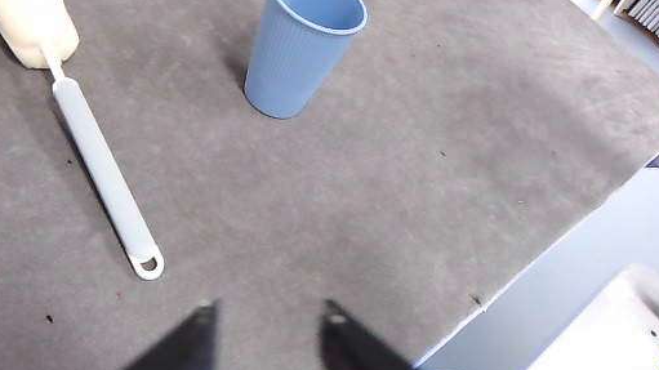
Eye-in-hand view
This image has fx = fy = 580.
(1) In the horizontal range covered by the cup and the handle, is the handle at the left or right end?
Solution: Left
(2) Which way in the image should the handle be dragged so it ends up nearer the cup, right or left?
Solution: Right
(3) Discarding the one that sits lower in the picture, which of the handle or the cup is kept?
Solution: The cup
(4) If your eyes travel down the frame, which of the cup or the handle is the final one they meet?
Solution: The handle
